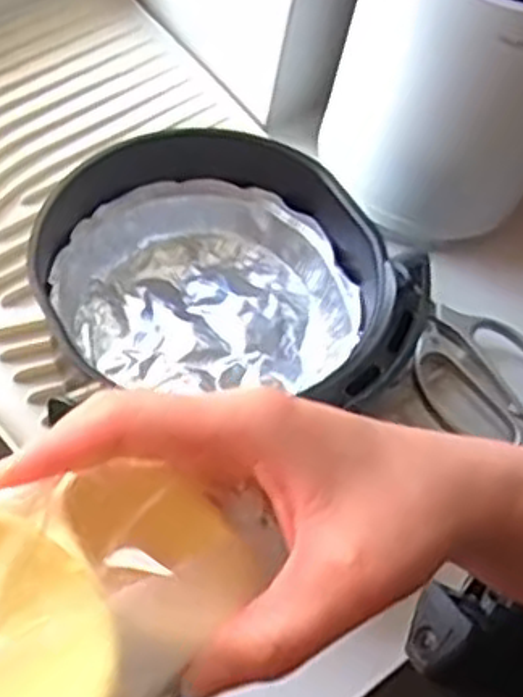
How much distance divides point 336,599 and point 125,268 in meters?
0.422

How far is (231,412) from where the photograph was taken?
0.909ft

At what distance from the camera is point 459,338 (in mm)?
679

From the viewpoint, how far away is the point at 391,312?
54.5cm

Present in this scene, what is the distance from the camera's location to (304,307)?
0.647 m

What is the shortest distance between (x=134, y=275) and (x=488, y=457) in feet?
1.275

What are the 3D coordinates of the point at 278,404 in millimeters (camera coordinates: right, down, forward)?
(4, 16, 285)

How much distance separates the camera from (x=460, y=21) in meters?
0.532

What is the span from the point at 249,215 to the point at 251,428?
0.398 meters

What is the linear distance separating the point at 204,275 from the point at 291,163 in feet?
0.342

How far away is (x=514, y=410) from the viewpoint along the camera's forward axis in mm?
652

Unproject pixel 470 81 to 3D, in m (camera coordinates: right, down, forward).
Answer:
(0.126, -0.163, 0.570)

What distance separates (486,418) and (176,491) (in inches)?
15.32

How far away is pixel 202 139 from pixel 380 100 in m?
0.120

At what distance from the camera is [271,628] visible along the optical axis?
0.263m

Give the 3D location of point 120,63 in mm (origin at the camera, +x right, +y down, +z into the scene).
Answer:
(-119, -241, 755)

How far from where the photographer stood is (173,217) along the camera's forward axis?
0.659 m

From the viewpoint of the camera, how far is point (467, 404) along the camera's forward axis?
2.177 feet
